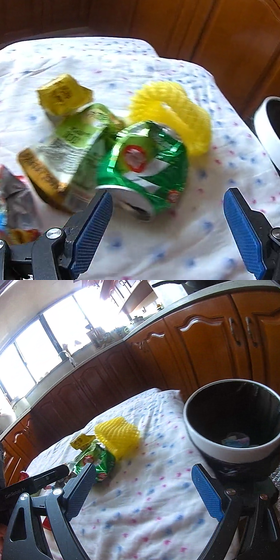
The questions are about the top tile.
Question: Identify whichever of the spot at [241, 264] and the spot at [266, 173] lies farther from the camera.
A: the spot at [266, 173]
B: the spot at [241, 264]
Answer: A

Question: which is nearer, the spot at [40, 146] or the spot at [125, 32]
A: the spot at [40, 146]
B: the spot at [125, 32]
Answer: A

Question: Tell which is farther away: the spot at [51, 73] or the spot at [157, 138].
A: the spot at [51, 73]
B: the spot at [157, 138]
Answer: A

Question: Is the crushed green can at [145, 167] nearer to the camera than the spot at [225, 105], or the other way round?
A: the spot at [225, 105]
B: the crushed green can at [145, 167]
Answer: B

